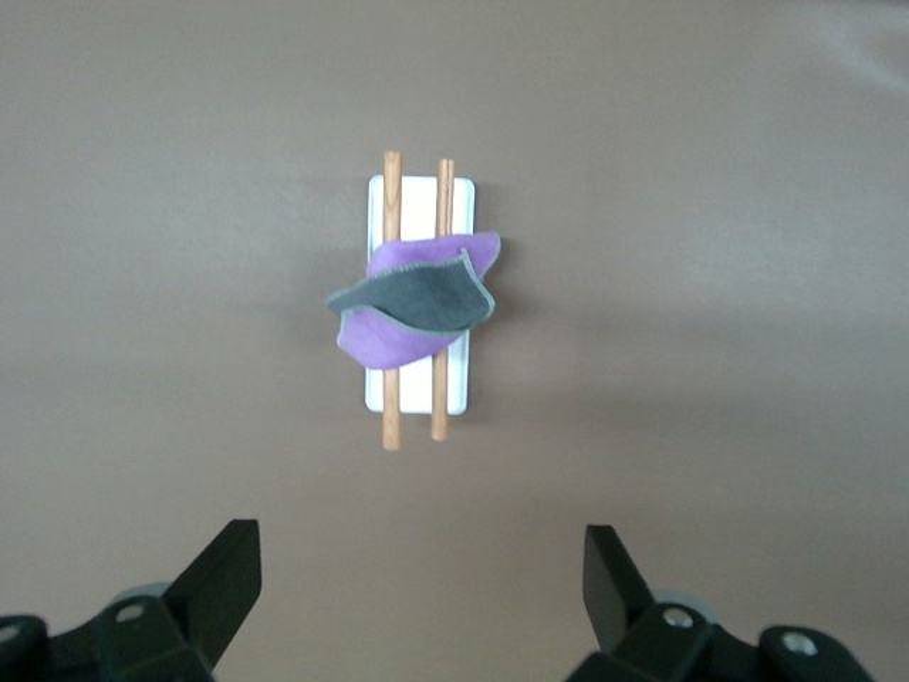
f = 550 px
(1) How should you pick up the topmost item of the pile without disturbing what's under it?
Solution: Pinch its edge and lift gently
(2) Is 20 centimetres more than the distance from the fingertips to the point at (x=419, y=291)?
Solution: no
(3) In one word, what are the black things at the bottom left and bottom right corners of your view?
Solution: Gripper
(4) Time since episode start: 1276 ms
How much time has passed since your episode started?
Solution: 1276 ms
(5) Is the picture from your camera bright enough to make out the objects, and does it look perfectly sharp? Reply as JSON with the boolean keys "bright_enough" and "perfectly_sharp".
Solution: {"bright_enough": true, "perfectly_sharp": false}
